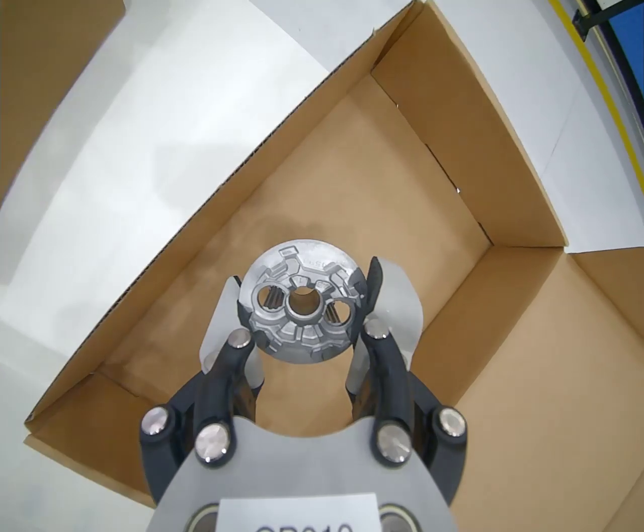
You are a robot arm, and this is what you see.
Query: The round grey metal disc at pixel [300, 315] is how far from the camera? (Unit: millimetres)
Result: The round grey metal disc at pixel [300, 315] has a depth from the camera of 109 mm.
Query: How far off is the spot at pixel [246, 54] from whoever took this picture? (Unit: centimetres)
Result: Looking through the camera, the spot at pixel [246, 54] is about 16.9 cm away.
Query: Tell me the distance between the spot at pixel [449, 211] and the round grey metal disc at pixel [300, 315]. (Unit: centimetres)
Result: In the real scene, the spot at pixel [449, 211] and the round grey metal disc at pixel [300, 315] are separated by 19.6 cm, point to point.
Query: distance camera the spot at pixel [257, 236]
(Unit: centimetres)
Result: The range from the camera to the spot at pixel [257, 236] is 18.8 cm.
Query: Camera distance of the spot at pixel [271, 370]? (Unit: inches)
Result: In this image, the depth of the spot at pixel [271, 370] is roughly 8.0 in.
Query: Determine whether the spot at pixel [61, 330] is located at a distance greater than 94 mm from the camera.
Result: Yes
